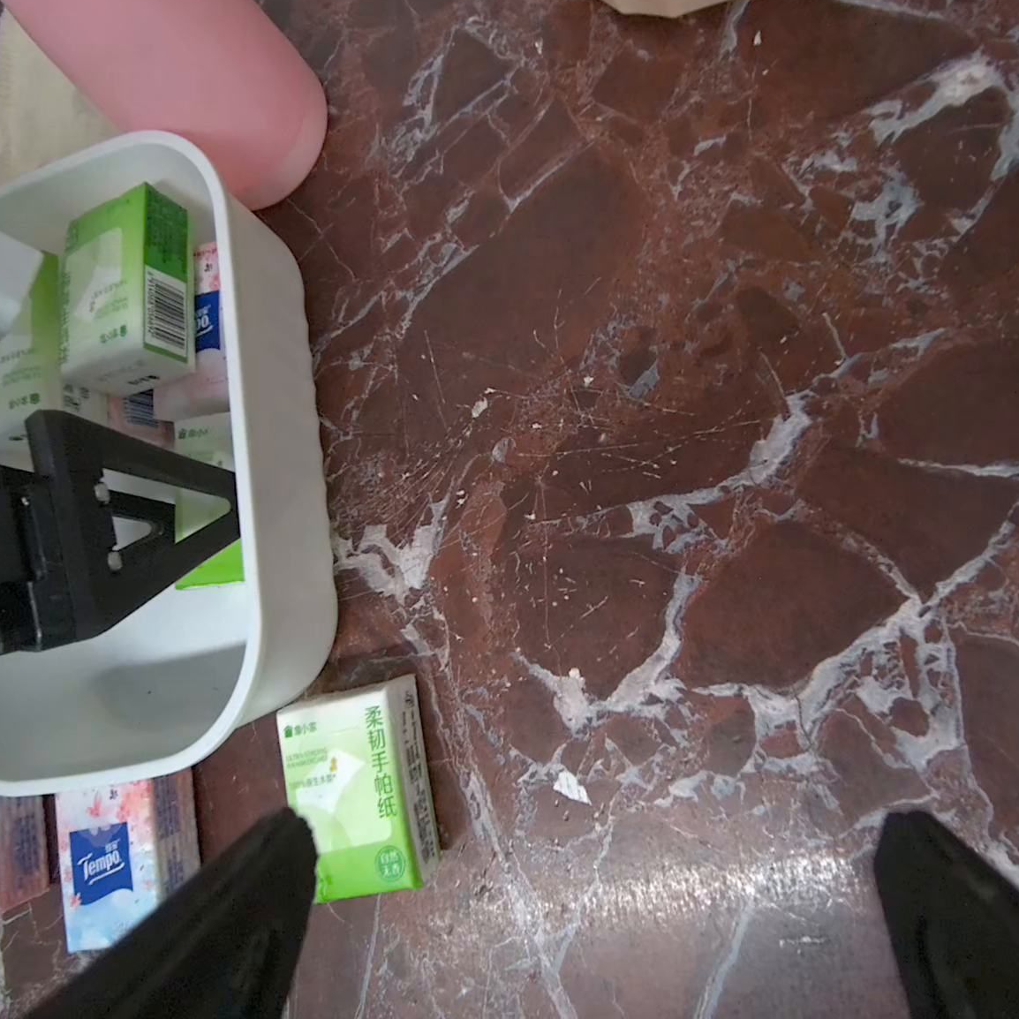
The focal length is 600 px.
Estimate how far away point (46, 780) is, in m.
0.230
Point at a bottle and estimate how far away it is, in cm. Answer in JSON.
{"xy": [163, 41], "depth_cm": 23.9}
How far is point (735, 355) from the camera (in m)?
0.254
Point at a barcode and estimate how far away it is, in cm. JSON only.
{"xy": [163, 292], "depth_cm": 25.6}
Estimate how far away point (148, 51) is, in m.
0.238
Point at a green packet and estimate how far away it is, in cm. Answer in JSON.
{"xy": [358, 785], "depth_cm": 23.9}
